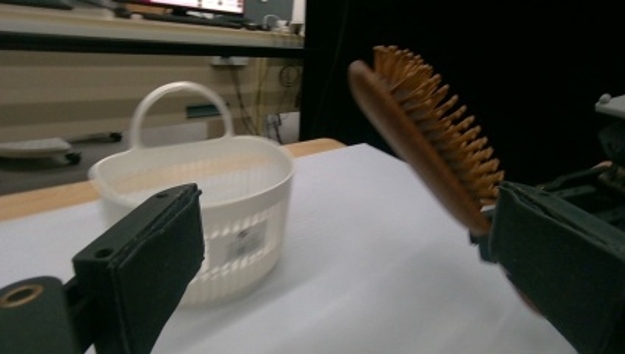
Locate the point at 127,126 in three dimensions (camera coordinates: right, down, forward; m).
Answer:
(-0.778, -0.214, 1.334)

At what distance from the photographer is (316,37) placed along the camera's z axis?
4.514ft

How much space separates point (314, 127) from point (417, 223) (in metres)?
1.18

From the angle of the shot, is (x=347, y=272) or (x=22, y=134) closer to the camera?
(x=347, y=272)

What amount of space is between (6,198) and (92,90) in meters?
1.00

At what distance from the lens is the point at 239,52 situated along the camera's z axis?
115.7cm

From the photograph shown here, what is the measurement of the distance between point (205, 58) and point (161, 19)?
0.829 ft

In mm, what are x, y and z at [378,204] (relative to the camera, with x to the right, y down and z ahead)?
(91, 38, 447)

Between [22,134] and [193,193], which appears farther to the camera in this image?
[22,134]

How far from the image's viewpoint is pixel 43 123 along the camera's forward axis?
1148mm

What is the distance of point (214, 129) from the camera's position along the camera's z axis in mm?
2085

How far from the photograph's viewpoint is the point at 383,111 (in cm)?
17.3

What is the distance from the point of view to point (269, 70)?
1619 millimetres

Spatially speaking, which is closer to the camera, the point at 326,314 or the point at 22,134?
the point at 326,314

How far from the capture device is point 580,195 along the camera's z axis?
0.745ft

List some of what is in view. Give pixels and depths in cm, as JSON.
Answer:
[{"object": "white basket", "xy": [221, 214], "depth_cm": 22.5}]

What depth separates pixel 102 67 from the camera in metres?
1.17

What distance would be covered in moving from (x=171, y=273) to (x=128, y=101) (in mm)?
1445
